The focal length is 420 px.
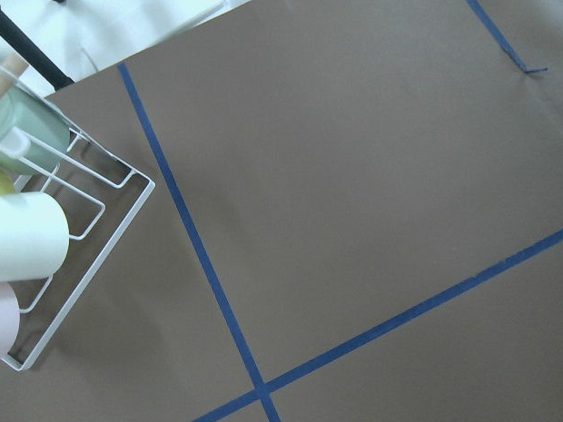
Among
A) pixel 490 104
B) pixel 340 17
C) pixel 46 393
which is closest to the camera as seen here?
pixel 46 393

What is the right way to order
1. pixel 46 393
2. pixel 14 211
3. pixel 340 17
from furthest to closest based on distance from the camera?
pixel 340 17, pixel 46 393, pixel 14 211

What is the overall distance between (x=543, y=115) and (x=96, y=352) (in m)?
0.518

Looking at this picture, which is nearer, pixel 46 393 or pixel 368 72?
pixel 46 393

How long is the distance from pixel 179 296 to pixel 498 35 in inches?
17.65

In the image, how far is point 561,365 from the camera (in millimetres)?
385

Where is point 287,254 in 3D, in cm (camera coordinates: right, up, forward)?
(0.6, -4.4, 42.7)

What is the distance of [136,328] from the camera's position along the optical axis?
41.8cm

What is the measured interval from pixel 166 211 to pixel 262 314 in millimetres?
148

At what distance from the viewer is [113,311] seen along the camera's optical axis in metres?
0.423

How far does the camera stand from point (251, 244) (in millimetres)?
431

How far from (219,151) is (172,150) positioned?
5.2cm

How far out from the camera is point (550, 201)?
1.388 feet

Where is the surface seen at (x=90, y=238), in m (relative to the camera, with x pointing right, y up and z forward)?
(-0.200, -0.028, 0.440)

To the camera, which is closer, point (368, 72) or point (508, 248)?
point (508, 248)

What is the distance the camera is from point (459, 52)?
0.469m

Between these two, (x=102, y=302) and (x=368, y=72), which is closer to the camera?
(x=102, y=302)

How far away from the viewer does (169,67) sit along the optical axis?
48.9cm

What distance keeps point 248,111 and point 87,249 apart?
0.225 metres

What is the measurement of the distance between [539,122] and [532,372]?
0.251 m

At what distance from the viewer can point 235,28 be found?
0.496 m

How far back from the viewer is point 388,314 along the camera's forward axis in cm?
40.6

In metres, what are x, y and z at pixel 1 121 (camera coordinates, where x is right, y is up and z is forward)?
(-0.217, 0.070, 0.325)
